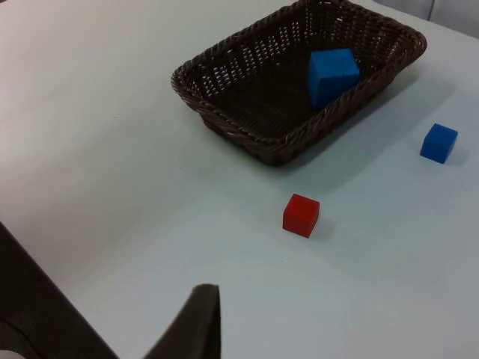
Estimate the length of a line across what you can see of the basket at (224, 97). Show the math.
True size ≈ 27.9 cm
Opposite edges: (211, 129), (381, 15)
Size in pixels = √((381 - 211)² + (129 - 15)²) = 205 px
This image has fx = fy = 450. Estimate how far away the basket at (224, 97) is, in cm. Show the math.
Depth = focal length · true size / size in pixels = 450 · 27.9 / 205 = 61.2 cm
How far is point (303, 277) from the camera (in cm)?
44.3
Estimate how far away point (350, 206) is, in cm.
49.8
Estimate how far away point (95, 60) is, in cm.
70.7
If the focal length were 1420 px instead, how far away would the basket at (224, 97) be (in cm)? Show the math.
Depth = focal length · true size / size in pixels = 1420 · 27.9 / 205 = 193.3 cm
